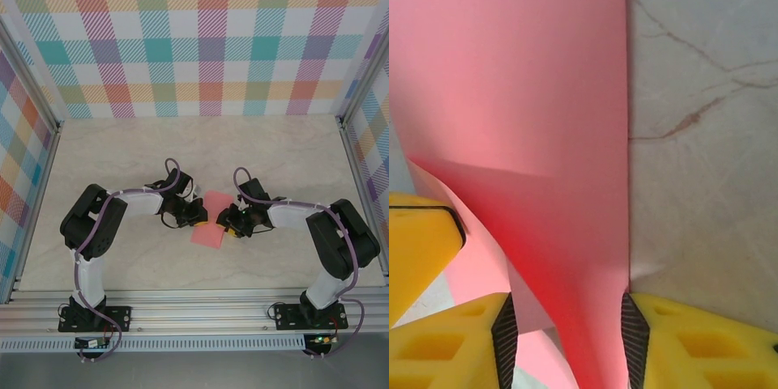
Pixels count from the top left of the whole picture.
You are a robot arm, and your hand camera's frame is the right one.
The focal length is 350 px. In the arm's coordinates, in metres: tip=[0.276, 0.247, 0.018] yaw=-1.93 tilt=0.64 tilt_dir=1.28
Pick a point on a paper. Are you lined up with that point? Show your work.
Paper: at (533, 116)
Spot straight below the gripper: (588, 290)
Offset right in the picture ≈ -0.015 m
Offset up in the picture ≈ 0.049 m
Picture right, in the arm's axes = (cos(yaw), sin(yaw)) = (cos(-1.93), sin(-1.93)) = (-0.352, -0.936)
Picture up, in the arm's axes = (-sin(yaw), cos(yaw)) = (0.936, -0.352)
Move = offset right · picture right + offset up · picture up = -0.015 · (-0.352, -0.936) + 0.049 · (0.936, -0.352) = (0.051, -0.003) m
Target = tip + move = (0.276, 0.247) + (0.051, -0.003) = (0.327, 0.244) m
Length of the move = √(0.051² + (-0.003)²) = 0.051 m
Lined up (within 0.02 m)? 0.051 ≥ 0.02, so no
